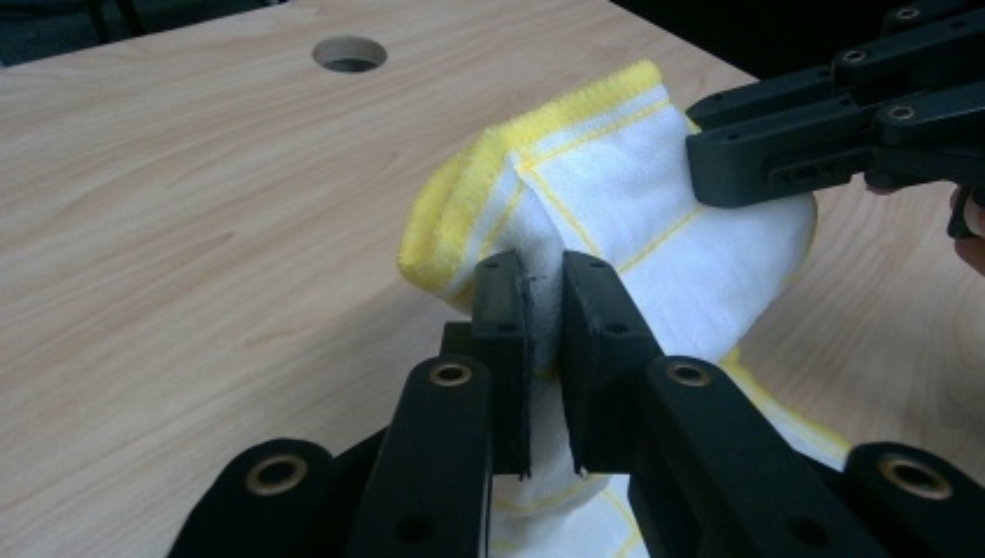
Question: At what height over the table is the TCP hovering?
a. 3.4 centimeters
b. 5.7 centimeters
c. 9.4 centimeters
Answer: c. 9.4 centimeters

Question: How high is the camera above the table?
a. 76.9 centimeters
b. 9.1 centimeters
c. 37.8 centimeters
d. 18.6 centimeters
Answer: d. 18.6 centimeters

